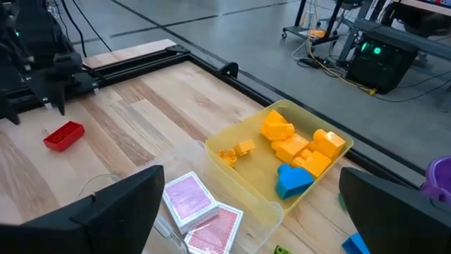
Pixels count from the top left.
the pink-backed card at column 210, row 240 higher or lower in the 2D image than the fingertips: lower
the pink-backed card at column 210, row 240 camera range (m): 0.35
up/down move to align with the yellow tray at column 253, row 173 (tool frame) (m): 0.19 down
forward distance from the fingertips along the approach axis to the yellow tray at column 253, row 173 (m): 0.33
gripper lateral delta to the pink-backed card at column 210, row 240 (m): 0.04 left
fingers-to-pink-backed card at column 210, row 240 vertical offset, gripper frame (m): 0.21 down
